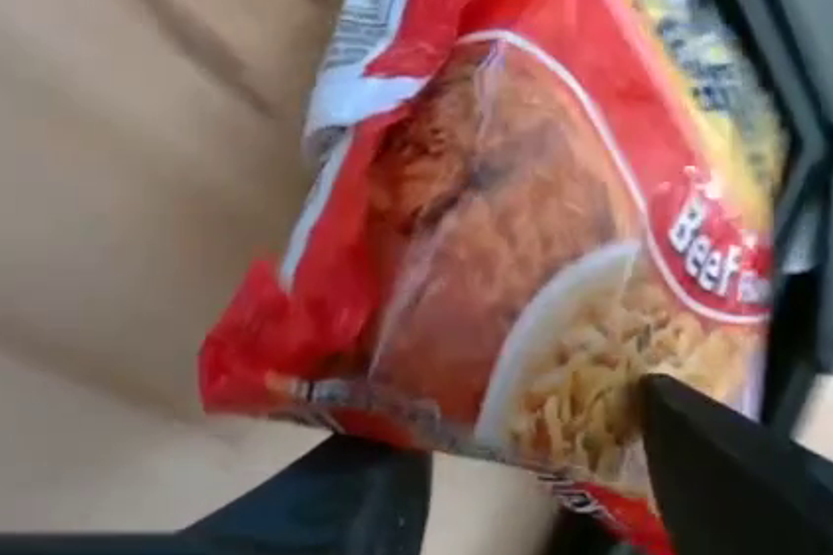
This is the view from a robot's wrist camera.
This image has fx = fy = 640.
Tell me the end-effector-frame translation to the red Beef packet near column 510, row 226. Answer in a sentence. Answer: Go 0.7 centimeters to the left, 3.3 centimeters up and 0.9 centimeters back.
